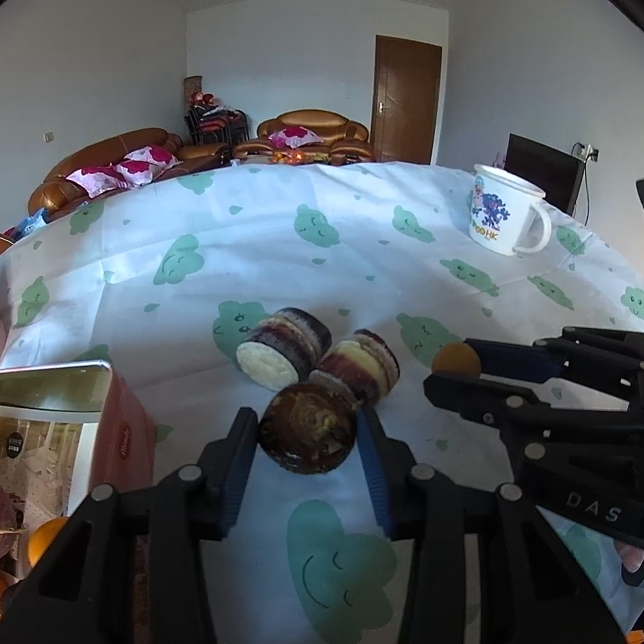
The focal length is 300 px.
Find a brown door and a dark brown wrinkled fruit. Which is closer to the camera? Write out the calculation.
Brown door: pixel (407, 99), depth ≈ 289.1 cm
Dark brown wrinkled fruit: pixel (308, 434), depth ≈ 10.9 cm
Compare the depths: 10.9 < 289.1
Closer to the camera: dark brown wrinkled fruit
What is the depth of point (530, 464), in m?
0.07
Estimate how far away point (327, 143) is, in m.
2.88
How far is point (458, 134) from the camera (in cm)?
263.5
